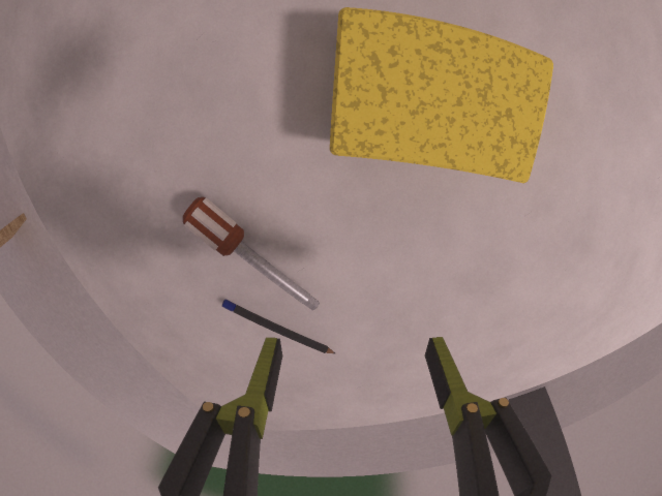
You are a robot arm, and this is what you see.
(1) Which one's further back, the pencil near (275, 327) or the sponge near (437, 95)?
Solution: pencil
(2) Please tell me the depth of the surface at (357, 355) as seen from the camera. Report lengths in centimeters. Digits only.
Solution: 26.8
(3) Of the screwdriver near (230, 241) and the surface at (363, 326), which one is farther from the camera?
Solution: surface at (363, 326)
